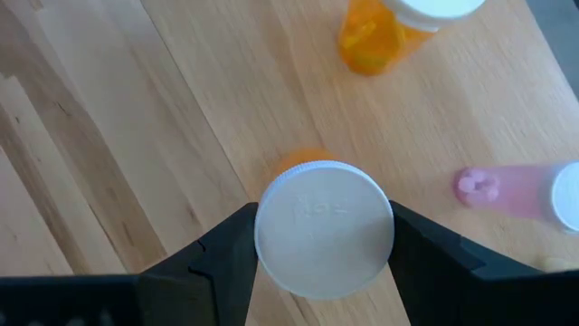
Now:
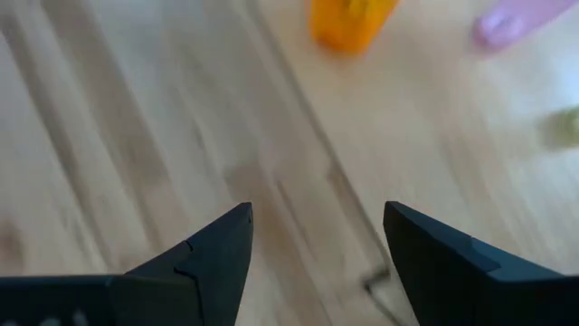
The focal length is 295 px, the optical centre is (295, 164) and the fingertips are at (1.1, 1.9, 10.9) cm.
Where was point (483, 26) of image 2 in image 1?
[462, 184]
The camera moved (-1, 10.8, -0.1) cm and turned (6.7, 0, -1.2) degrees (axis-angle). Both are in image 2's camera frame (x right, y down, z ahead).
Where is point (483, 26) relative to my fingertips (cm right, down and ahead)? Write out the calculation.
In image 1: (462, 184)
Lens distortion: small
Corrected for the turn = (462, 184) rotated by (-6.7, 0, 1.2) degrees = (464, 223)
Disparity in y = 223 - 26 = 197 px
Pixels from centre = 223 - 164 = 59 px
Depth = (focal length × move down - pixels from centre × move ahead) / disparity = (295 × 10.8 - 59 × (-0.1)) / 197 = (3186 - (-5.9)) / 197 = 3191.9 / 197 = 16.2 cm
Right of the camera ≈ 10.5 cm
Down from the camera ≈ -7.7 cm
Offset = (right, down, depth) - fingertips = (10.5, -7.7, 16.2) - (1.1, 1.9, 10.9) = (9.4, -9.6, 5.3) cm
Would the fingertips close on that exact spot? no
